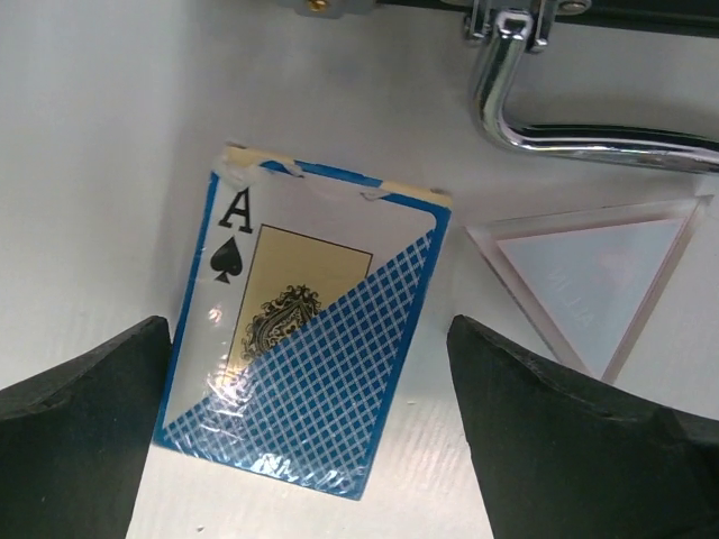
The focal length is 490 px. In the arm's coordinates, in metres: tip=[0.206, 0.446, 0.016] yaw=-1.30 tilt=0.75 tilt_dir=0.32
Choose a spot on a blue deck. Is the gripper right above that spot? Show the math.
Blue deck: pixel (318, 393)
Going straight down, the gripper lands at: (310, 324)
Error right in the picture: about 0.003 m
Error up in the picture: about -0.022 m
Picture right, in the arm's axes = (cos(yaw), sin(yaw)) = (cos(-1.30), sin(-1.30)) = (0.267, -0.964)
Picture up, in the arm's axes = (-sin(yaw), cos(yaw)) = (0.964, 0.267)
Move = error right * picture right + error up * picture up = 0.003 * (0.267, -0.964) + (-0.022) * (0.964, 0.267) = (-0.020, -0.009) m
Goal = tip + move = (0.206, 0.446) + (-0.020, -0.009) = (0.186, 0.437) m
Length of the move = sqrt((-0.020)^2 + (-0.009)^2) = 0.022 m
Lined up (within 0.02 m)? 0.022 >= 0.02, so no
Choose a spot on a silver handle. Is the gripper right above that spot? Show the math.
Silver handle: pixel (610, 140)
Going straight down, the gripper lands at: (310, 324)
Error right in the picture: about 0.087 m
Error up in the picture: about 0.055 m
Picture right, in the arm's axes = (cos(yaw), sin(yaw)) = (cos(-1.30), sin(-1.30)) = (0.267, -0.964)
Picture up, in the arm's axes = (-sin(yaw), cos(yaw)) = (0.964, 0.267)
Move = error right * picture right + error up * picture up = 0.087 * (0.267, -0.964) + 0.055 * (0.964, 0.267) = (0.076, -0.069) m
Goal = tip + move = (0.206, 0.446) + (0.076, -0.069) = (0.282, 0.377) m
Length of the move = sqrt(0.076^2 + (-0.069)^2) = 0.103 m
Lined up (within 0.02 m)? 0.103 >= 0.02, so no
